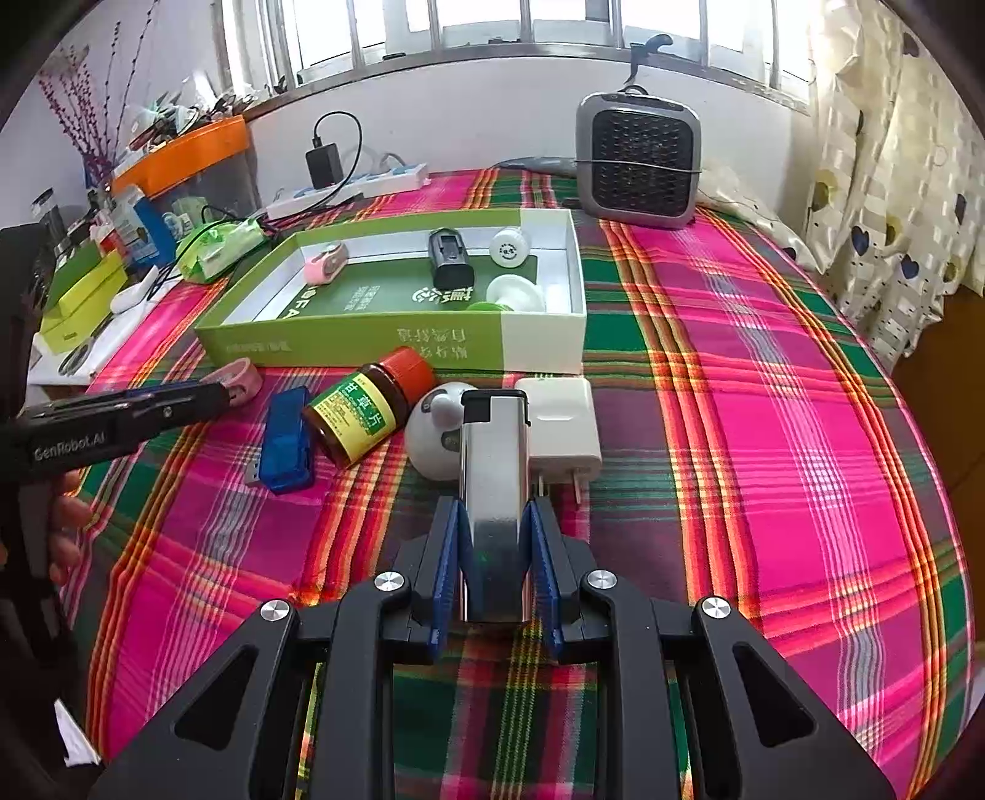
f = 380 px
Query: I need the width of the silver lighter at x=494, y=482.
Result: approximately 1.8cm
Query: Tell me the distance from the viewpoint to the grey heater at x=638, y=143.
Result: approximately 25.0cm
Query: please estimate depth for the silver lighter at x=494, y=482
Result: approximately 11.6cm
